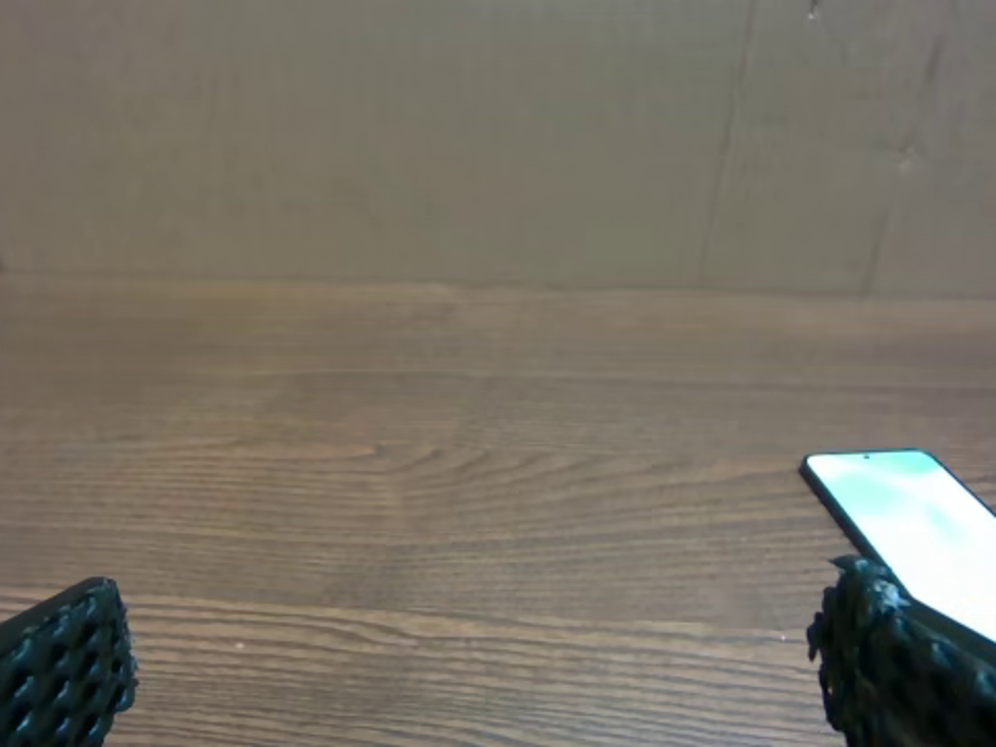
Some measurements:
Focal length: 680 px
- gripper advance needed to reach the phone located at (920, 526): 19.3 centimeters
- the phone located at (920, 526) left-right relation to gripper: Right
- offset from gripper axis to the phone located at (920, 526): Right 23.0 centimeters / down 14.0 centimeters
